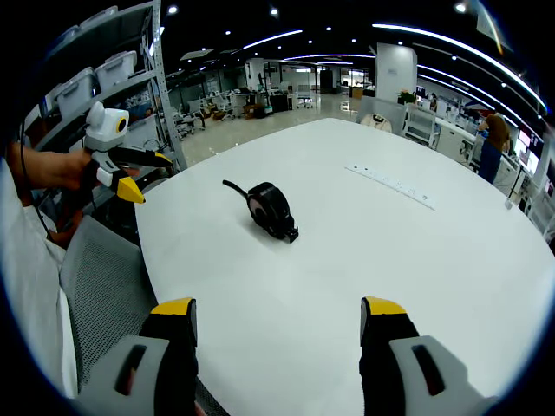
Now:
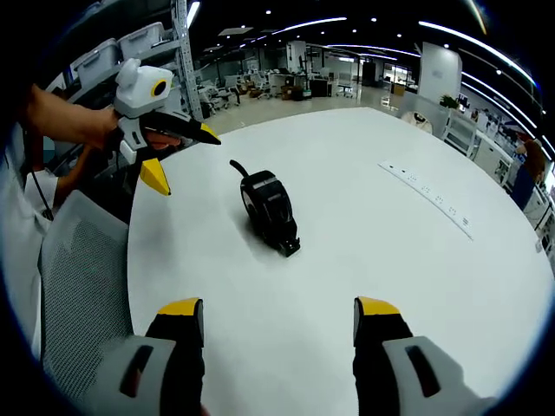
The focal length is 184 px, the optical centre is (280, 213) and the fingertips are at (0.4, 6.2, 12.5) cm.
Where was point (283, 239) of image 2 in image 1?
[285, 230]
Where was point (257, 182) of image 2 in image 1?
[262, 190]
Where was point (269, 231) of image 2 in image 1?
[275, 225]
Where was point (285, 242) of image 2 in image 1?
[287, 232]
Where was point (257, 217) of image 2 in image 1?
[264, 217]
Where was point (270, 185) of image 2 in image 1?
[273, 190]
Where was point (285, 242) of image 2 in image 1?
[287, 232]
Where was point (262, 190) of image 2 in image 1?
[267, 195]
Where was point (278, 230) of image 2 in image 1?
[282, 224]
